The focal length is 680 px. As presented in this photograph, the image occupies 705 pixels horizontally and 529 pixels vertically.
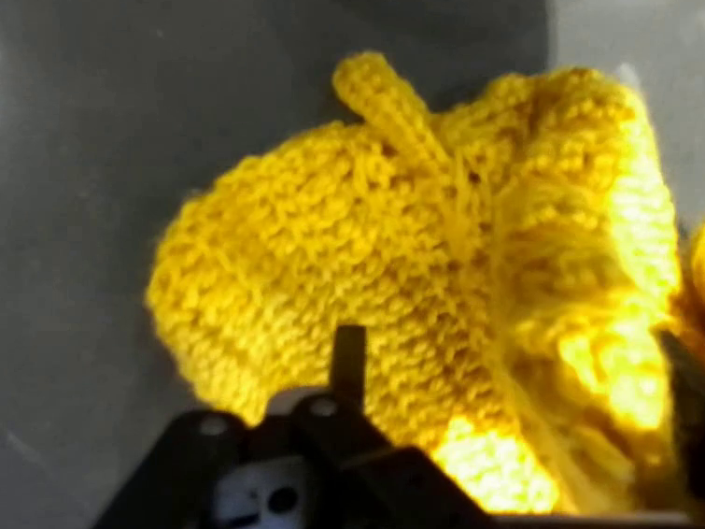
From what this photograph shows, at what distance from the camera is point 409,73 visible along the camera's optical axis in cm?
21.5

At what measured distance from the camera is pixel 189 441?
0.11m

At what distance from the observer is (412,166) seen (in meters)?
0.19

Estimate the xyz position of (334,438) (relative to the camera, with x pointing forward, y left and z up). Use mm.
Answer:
(111, 3, -29)

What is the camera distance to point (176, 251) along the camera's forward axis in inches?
7.13

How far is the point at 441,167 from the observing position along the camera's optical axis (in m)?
0.19

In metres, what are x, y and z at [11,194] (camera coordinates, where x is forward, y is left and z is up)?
(0.192, 0.092, 0.019)

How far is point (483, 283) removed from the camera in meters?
0.19

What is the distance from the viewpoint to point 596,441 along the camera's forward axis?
13.3cm

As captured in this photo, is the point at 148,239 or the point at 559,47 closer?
the point at 148,239

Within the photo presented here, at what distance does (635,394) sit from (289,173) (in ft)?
0.35

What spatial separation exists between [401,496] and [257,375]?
0.10m

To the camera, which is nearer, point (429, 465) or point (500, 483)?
point (429, 465)

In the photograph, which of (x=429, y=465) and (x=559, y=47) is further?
(x=559, y=47)

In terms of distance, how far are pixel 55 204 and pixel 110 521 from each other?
125 mm

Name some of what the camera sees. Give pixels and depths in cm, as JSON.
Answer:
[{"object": "towel", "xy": [345, 237], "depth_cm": 18.9}]

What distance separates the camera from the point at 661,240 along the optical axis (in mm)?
177
